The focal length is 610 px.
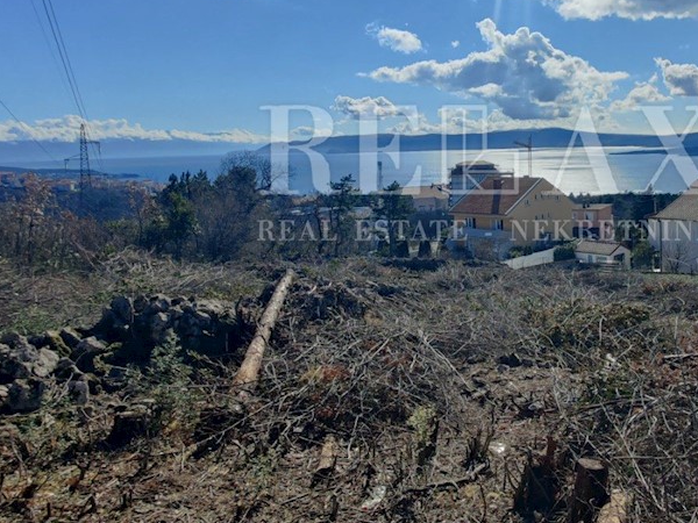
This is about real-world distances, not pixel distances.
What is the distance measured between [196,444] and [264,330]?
2297 millimetres

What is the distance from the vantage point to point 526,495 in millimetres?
4059

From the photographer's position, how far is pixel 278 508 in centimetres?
435

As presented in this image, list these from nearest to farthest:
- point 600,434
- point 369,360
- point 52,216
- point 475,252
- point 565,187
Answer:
point 600,434
point 369,360
point 52,216
point 475,252
point 565,187

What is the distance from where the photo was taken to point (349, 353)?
22.2 feet

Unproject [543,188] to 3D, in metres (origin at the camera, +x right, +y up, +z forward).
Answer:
(9.99, 3.64, 29.50)

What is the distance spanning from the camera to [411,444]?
5045mm

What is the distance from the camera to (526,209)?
28.0 meters

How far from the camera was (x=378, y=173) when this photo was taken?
24.2 m

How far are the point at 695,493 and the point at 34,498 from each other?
401 centimetres

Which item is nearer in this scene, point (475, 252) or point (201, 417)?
point (201, 417)

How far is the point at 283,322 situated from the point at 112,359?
1.84 m

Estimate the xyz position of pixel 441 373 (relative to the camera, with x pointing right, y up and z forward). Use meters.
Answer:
(1.00, -1.12, 6.35)

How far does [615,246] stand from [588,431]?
59.7 feet

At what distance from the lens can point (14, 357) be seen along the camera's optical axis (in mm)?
6288

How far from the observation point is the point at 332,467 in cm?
483

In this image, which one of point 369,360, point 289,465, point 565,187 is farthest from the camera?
point 565,187

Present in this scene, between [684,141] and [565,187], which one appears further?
[565,187]

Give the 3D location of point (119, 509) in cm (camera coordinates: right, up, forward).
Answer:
(-131, -148, 443)

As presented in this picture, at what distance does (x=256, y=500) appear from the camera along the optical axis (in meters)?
4.42

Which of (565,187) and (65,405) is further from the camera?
(565,187)

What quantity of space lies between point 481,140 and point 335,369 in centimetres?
2968

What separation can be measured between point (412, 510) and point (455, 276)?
914cm
